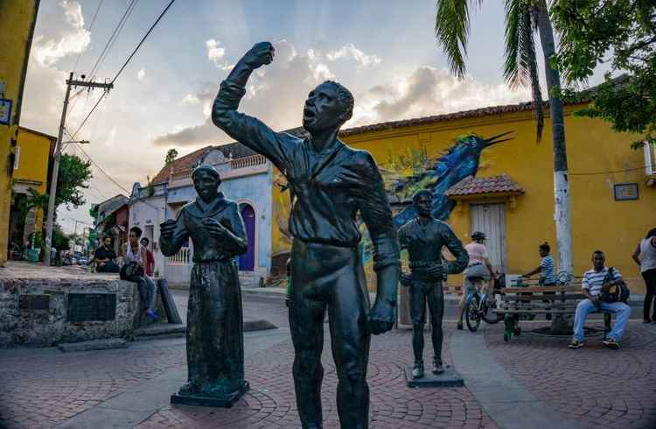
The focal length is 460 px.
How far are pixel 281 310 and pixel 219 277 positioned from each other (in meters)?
8.01

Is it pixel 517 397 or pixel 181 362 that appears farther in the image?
pixel 181 362

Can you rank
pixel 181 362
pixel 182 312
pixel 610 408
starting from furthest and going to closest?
pixel 182 312 → pixel 181 362 → pixel 610 408

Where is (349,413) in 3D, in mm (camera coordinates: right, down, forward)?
(96, 887, 2051)

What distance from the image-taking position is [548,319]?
9.05 m

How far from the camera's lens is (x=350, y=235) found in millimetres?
2158

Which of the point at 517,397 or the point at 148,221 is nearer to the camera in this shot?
the point at 517,397

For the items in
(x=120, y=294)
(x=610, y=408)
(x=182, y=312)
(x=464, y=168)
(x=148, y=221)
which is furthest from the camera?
(x=148, y=221)

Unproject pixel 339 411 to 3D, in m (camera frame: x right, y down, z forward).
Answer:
(0.05, 0.89, 2.07)

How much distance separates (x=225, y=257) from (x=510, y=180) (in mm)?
12874

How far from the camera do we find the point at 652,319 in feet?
26.7

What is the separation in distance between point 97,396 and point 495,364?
4146 millimetres

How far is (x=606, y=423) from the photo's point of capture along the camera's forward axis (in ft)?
11.0

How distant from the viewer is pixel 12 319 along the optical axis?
607 centimetres

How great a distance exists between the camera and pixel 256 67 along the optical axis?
2277 millimetres

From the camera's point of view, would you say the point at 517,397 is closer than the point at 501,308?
Yes

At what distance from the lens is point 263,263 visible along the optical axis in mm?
20375

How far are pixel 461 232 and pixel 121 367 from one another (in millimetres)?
12250

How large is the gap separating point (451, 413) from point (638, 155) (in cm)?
1329

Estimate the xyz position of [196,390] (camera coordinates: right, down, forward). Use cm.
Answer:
(-110, 148, 386)

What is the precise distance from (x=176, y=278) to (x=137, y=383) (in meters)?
20.7

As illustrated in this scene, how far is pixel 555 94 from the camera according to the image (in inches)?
285

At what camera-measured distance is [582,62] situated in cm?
625
